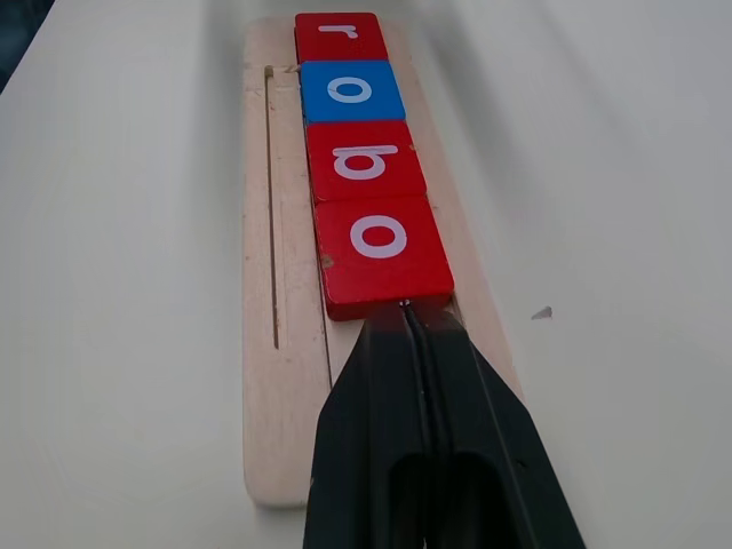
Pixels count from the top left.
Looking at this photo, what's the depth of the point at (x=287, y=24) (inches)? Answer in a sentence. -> It's 6.9 in away.
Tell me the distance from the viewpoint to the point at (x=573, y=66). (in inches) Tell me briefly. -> 7.5 in or so.
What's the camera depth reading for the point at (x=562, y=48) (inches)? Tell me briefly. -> Looks like 7.7 in.
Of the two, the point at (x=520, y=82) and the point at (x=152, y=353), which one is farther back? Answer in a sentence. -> The point at (x=520, y=82) sits farther back.
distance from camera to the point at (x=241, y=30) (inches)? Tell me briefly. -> Approximately 7.3 in.
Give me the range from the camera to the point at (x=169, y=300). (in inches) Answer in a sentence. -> Its depth is about 4.8 in.
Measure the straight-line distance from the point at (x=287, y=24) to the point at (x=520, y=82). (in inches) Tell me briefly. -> About 3.8 in.
